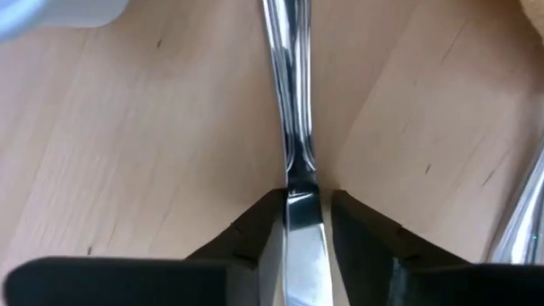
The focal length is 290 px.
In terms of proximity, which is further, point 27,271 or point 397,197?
point 397,197

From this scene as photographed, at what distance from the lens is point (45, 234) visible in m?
0.098

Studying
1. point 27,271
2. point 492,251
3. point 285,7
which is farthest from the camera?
point 492,251

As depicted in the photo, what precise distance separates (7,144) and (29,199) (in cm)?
1.9

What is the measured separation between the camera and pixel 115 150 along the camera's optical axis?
93 mm

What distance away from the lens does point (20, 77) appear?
0.087 m

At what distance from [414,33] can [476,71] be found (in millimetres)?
23

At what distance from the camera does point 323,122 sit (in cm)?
9.1

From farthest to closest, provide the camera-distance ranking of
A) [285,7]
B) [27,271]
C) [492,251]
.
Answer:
[492,251]
[285,7]
[27,271]

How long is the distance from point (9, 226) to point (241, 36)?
0.101 metres

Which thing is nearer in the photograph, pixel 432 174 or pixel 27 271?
pixel 27 271

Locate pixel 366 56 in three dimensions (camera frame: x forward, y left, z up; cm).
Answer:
(8.8, -2.9, 2.9)

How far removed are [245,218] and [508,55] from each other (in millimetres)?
94

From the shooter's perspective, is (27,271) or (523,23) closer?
(27,271)

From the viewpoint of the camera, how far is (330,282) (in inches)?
4.05

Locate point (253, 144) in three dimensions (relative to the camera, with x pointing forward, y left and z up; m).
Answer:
(0.092, 0.006, 0.003)

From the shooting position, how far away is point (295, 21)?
8.4 cm

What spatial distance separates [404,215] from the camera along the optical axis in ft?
0.327

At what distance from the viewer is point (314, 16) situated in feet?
0.278

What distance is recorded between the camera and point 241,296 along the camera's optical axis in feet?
0.138

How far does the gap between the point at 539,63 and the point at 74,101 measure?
0.479ft

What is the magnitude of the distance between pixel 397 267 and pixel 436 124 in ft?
0.187

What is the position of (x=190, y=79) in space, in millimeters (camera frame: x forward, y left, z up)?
(87, 25, 22)
